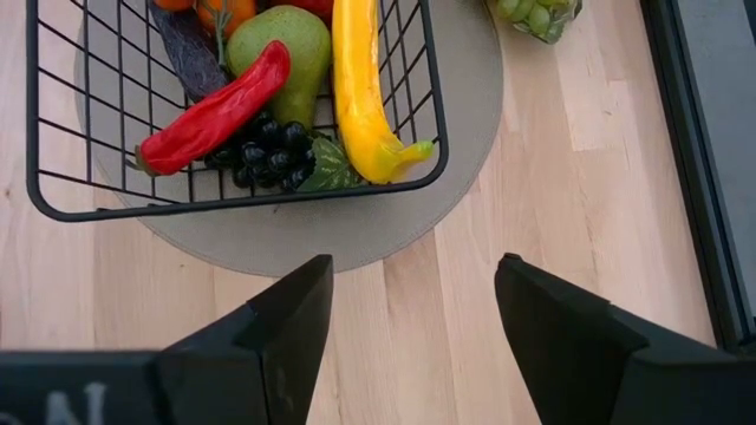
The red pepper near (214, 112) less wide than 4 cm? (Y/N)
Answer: Y.
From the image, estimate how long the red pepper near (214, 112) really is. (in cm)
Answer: Probably 12.8 cm.
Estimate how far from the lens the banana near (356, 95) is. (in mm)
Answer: Approximately 265 mm.
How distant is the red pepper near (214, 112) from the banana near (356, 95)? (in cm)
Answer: About 9.7 cm.
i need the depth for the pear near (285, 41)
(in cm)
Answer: I'd say 27.6 cm.
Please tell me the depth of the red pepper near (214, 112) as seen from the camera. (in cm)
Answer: 25.8 cm from the camera.
